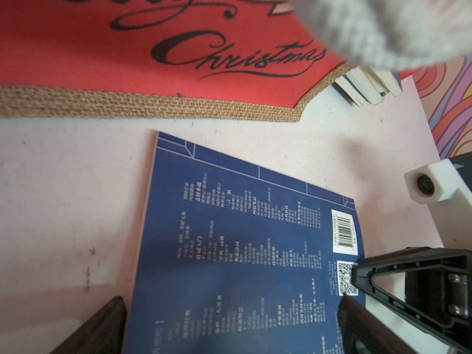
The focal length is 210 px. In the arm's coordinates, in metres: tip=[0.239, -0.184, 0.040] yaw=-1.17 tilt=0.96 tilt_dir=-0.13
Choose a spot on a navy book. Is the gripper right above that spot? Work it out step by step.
Navy book: pixel (251, 248)
Going straight down, the gripper lands at: (205, 302)
Error right in the image ≈ 0.033 m
Error up in the image ≈ 0.026 m
Image right, in the arm's axes = (cos(yaw), sin(yaw)) = (cos(-1.17), sin(-1.17)) = (0.390, -0.921)
Image up, in the arm's axes = (-sin(yaw), cos(yaw)) = (0.921, 0.390)
Move = error right × image right + error up × image up = 0.033 × (0.390, -0.921) + 0.026 × (0.921, 0.390) = (0.037, -0.020) m
Goal = tip + move = (0.239, -0.184) + (0.037, -0.020) = (0.276, -0.204) m
Distance to move = √(0.037² + (-0.020)²) = 0.042 m
Lined up (within 0.02 m)? 0.042 ≥ 0.02, so no
